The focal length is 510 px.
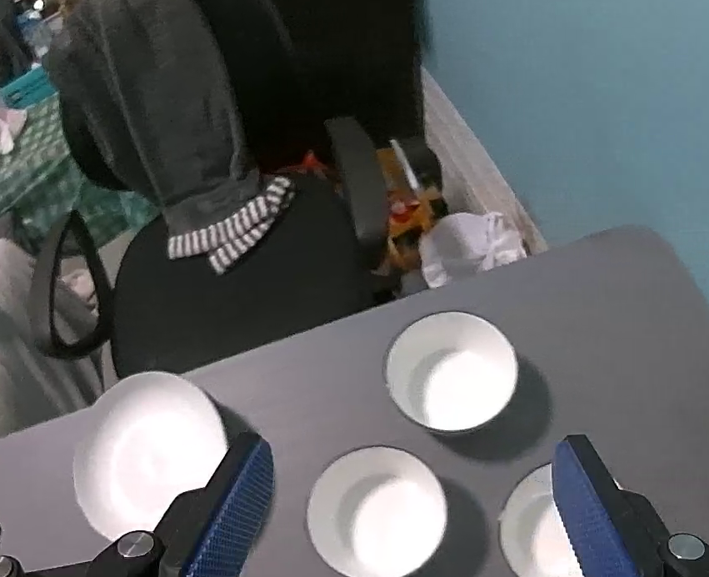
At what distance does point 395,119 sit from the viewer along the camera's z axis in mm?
1276

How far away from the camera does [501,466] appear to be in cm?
41.6

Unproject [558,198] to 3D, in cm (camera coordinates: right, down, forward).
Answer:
(31.0, -14.2, 73.7)

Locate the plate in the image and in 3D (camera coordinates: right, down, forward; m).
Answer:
(148, 455), at (-0.205, 0.159, 0.456)

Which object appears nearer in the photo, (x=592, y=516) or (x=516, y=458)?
(x=592, y=516)

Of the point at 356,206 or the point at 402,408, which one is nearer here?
the point at 402,408

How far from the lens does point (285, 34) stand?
2.370 feet

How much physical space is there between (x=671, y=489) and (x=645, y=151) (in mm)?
354

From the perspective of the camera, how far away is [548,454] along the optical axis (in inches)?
16.28

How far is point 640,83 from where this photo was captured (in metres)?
0.446

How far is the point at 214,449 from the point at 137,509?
0.103 meters

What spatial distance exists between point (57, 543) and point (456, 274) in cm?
76.8

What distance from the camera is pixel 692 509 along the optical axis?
1.167 feet

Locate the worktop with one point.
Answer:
[617, 309]

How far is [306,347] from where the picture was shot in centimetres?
51.1

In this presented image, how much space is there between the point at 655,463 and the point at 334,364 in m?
0.319

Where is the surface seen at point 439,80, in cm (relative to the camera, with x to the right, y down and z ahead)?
(17.9, -46.5, 107.1)

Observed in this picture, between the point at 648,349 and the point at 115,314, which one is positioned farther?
the point at 115,314

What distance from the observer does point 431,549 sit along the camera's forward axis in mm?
346
